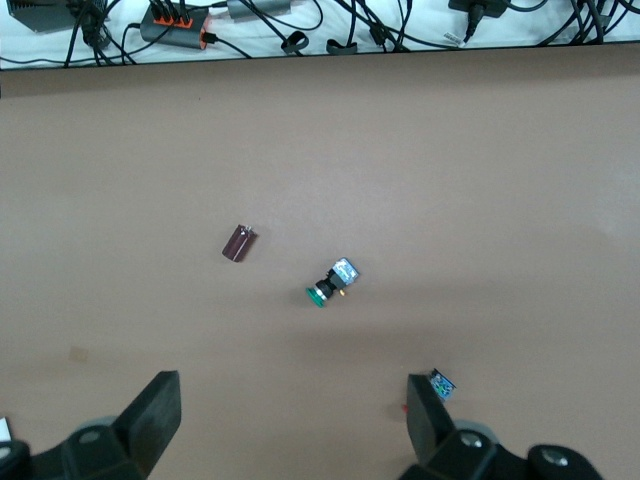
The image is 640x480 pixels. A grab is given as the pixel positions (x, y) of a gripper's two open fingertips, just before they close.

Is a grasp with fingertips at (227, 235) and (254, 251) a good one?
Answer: Yes

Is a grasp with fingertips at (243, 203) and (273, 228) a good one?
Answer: No

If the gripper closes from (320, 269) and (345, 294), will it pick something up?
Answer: Yes

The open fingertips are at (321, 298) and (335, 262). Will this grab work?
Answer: No

